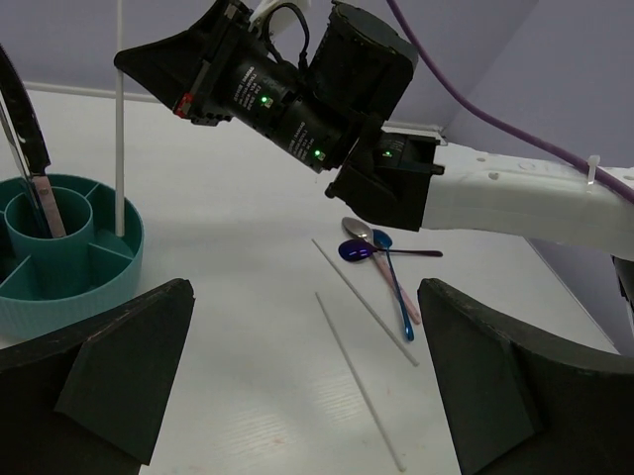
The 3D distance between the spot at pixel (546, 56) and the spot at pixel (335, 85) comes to 79 centimetres.
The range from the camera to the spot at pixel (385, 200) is 30 centimetres.
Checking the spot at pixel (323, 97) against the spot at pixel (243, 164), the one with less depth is the spot at pixel (323, 97).
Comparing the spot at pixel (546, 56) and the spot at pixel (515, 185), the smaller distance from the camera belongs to the spot at pixel (515, 185).
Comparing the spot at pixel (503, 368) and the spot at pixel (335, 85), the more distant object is the spot at pixel (335, 85).
